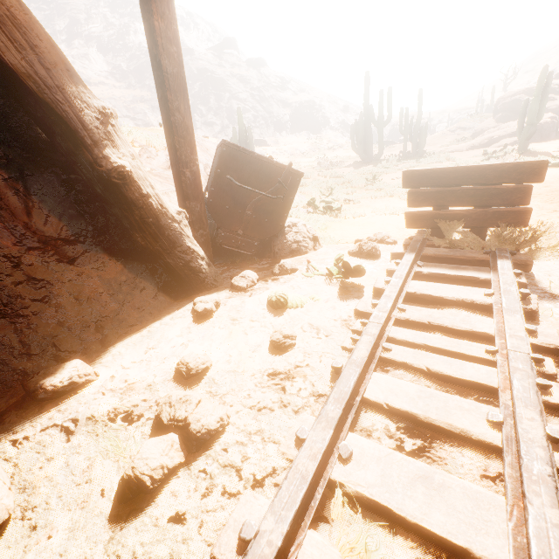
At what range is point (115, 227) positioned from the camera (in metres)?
2.36

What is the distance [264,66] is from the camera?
57.5 m

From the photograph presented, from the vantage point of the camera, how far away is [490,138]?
61.4 feet

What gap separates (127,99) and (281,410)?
60122 millimetres

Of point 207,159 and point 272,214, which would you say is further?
point 207,159

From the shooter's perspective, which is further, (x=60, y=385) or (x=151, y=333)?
(x=151, y=333)

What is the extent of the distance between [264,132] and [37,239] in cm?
4922

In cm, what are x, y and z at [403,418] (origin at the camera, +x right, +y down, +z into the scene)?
(59, 66, 133)

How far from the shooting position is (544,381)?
1319 mm

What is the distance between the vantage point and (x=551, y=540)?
80 centimetres

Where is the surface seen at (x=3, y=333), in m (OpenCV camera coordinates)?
(-1.66, 0.32, 1.68)

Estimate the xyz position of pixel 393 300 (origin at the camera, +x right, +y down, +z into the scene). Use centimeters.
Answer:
(83, 15, 203)

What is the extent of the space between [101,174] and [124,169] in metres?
0.14

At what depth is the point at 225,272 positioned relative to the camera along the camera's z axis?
10.6 feet

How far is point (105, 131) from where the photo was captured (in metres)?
1.84

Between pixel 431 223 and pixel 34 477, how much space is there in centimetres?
369

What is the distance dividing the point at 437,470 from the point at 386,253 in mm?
2786

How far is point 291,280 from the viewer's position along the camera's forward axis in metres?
2.75

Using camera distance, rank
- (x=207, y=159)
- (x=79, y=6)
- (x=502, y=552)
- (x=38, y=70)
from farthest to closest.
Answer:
(x=79, y=6)
(x=207, y=159)
(x=38, y=70)
(x=502, y=552)

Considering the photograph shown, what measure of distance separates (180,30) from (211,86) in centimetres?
3261

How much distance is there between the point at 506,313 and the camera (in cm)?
172

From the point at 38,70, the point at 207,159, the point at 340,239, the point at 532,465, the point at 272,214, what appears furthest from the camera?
the point at 207,159

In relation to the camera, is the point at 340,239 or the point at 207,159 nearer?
the point at 340,239
